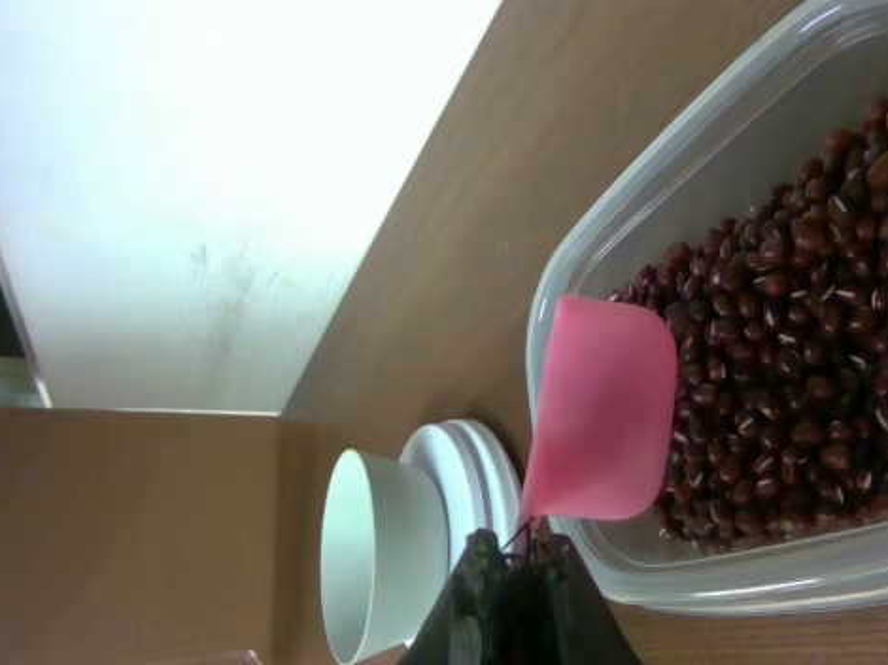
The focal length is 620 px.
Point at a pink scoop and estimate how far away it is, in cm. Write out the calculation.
Pixel: (603, 427)
Edge pixels: (587, 517), (624, 305)
Size in pixels = √((624 - 587)² + (517 - 305)²) = 215 px
Actual size ≈ 4.0 cm
Distance from the camera = focal length · actual size / size in pixels = 620 · 4.0 / 215 = 11.5 cm
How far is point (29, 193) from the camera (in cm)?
58.4
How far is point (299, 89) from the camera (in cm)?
51.2
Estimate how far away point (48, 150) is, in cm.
54.0
